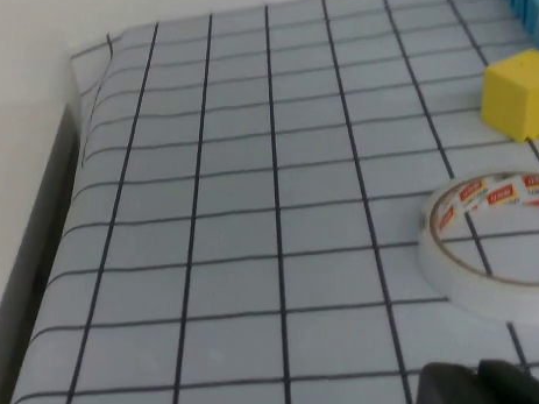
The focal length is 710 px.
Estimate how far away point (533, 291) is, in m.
0.30
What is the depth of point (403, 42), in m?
0.53
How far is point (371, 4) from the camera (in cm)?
59.6
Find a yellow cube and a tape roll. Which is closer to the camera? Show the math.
Yellow cube: at (527, 86), depth ~ 38.9 cm
Tape roll: at (496, 297), depth ~ 30.6 cm
Depths: 30.6 < 38.9
Closer: tape roll
